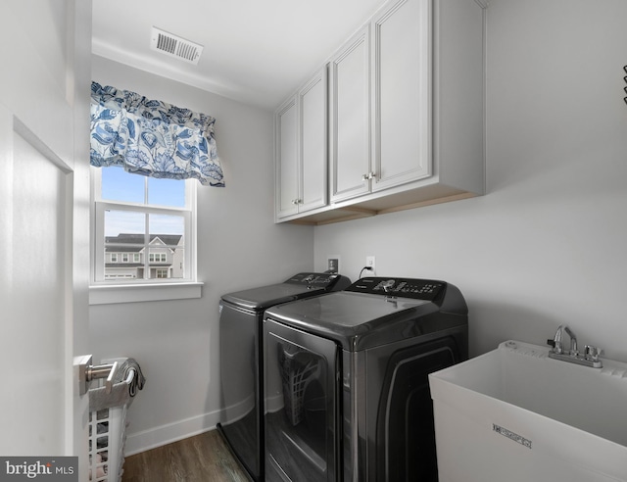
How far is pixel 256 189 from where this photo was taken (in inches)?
98.7

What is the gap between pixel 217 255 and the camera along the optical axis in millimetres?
2301

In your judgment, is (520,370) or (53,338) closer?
(53,338)

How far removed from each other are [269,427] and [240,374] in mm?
429

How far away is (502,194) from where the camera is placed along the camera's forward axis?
144 centimetres

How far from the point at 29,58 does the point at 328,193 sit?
1618 mm

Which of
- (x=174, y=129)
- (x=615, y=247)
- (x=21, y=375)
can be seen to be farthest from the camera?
(x=174, y=129)

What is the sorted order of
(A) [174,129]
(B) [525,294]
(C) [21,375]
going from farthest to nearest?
1. (A) [174,129]
2. (B) [525,294]
3. (C) [21,375]

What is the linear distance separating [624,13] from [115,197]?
2.74 metres

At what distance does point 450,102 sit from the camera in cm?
134

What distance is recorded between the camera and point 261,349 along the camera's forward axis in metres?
1.71

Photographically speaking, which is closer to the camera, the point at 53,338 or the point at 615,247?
the point at 53,338

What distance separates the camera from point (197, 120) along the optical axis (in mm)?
2152

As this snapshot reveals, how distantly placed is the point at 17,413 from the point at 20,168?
0.99ft

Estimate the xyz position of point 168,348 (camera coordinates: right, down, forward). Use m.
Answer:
(-1.04, 0.76, 2.10)

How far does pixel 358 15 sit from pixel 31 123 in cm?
171

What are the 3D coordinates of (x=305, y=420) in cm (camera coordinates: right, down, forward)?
(-4, 78, 128)

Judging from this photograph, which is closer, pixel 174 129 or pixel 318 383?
pixel 318 383

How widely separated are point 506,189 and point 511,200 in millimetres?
59

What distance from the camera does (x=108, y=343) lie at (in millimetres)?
1911

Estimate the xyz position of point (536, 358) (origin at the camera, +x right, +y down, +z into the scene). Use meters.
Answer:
(0.91, 0.48, 1.20)

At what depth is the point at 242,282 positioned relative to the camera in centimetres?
240

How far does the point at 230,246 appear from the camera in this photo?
2367 mm
